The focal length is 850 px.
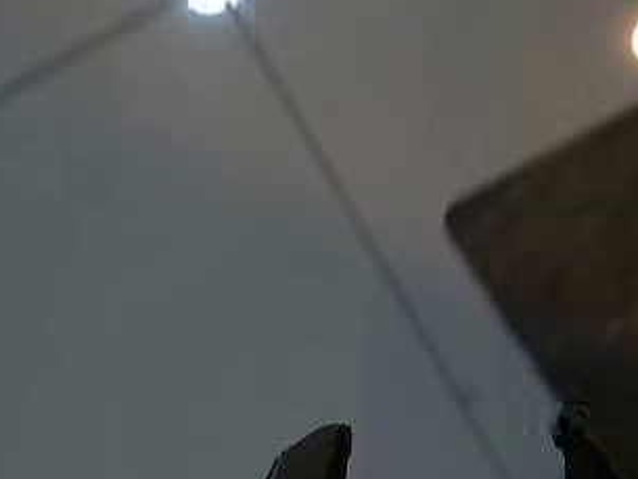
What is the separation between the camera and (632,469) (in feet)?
0.286

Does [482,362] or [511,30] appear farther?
[482,362]

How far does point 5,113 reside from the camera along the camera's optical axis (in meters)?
0.610

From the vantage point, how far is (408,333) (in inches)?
26.92

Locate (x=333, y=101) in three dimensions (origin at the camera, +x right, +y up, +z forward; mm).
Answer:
(11, 93, 586)

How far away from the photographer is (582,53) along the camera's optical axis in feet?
1.807

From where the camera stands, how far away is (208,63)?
1.907ft

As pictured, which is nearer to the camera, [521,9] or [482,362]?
[521,9]

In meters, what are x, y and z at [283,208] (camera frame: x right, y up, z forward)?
(-0.025, 0.023, 0.632)

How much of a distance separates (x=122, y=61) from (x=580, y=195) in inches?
12.89

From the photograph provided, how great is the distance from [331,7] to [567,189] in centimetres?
20.6

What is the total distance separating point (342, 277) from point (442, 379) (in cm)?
13.3

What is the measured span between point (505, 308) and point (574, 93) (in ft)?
0.595

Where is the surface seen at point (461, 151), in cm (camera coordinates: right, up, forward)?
(10.0, 6.1, 59.5)

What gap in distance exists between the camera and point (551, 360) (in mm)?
686

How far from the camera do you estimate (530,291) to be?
2.132ft

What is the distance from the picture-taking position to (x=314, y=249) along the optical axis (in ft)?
2.131

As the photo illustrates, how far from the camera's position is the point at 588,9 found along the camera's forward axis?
536mm

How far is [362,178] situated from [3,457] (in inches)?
17.46

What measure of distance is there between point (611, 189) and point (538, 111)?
81 millimetres
